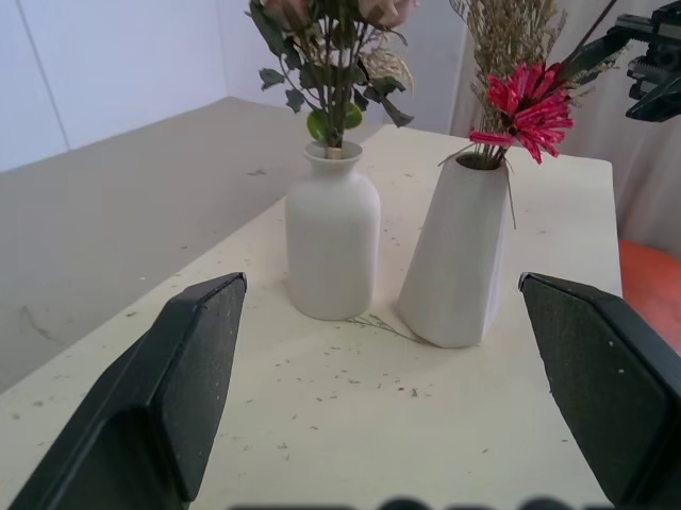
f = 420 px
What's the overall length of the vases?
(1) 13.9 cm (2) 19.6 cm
1
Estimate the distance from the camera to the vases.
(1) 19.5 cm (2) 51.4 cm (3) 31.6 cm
3
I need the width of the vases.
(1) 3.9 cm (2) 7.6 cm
2
